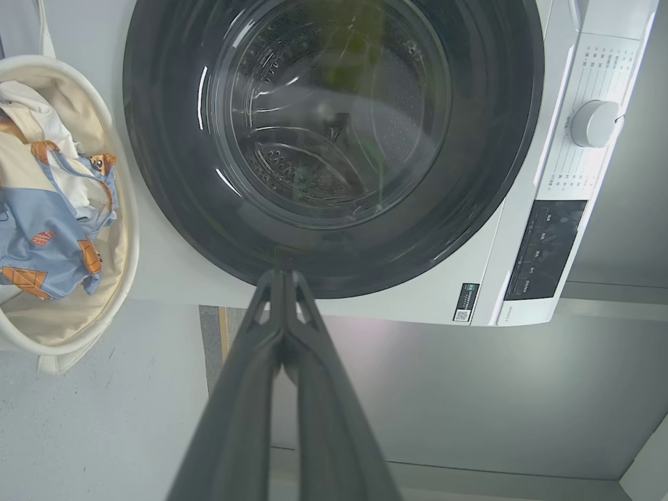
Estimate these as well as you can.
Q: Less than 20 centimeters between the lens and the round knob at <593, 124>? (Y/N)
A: N
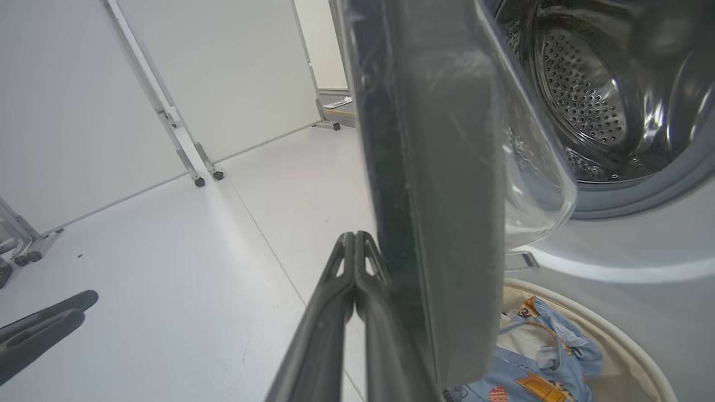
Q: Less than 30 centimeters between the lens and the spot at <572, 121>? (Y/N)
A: N
